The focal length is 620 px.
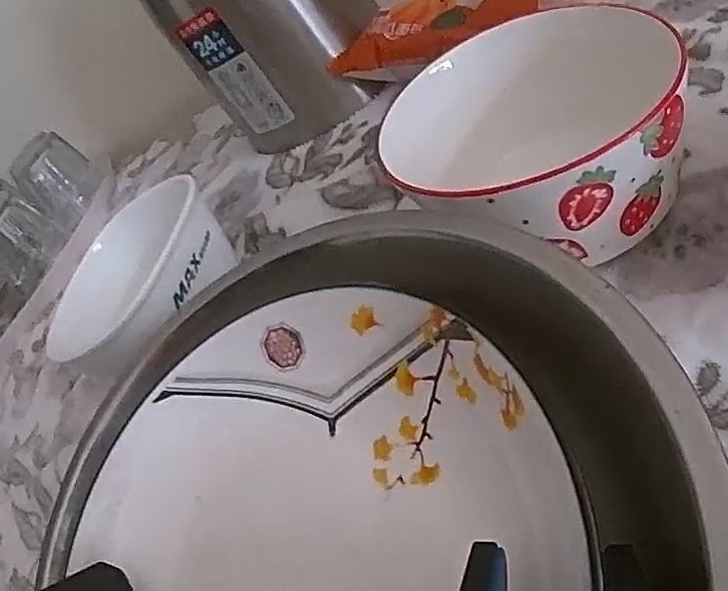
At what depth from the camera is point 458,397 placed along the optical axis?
0.494ft

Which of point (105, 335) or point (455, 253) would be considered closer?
point (455, 253)

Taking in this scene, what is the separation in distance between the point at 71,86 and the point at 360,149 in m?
0.460

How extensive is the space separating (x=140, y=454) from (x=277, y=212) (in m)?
0.184

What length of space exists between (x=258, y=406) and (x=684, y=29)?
25.9cm

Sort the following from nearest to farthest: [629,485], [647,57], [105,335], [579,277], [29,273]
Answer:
[629,485], [579,277], [647,57], [105,335], [29,273]

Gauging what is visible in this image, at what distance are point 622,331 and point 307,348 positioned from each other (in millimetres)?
102

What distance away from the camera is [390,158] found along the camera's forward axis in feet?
0.712

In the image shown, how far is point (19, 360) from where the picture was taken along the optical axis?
1.707 feet

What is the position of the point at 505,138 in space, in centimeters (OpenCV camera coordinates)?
(5.9, -7.1, 26.4)

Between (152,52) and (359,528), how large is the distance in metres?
0.565

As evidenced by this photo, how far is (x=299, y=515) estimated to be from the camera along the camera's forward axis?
0.175 meters

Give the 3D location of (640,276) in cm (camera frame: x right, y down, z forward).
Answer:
(9.3, -0.8, 19.6)

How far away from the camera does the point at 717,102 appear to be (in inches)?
8.96

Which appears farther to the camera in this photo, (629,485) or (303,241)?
(303,241)

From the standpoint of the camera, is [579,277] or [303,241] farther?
[303,241]

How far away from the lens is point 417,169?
0.230 m

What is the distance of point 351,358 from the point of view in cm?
18.1

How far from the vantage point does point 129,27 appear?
1.822 ft

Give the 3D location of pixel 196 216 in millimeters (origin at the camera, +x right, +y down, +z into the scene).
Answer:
(-84, -40, 295)

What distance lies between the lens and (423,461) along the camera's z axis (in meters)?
0.156

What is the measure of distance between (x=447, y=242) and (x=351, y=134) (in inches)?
9.02

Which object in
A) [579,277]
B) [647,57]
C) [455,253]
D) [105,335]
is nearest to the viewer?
[579,277]
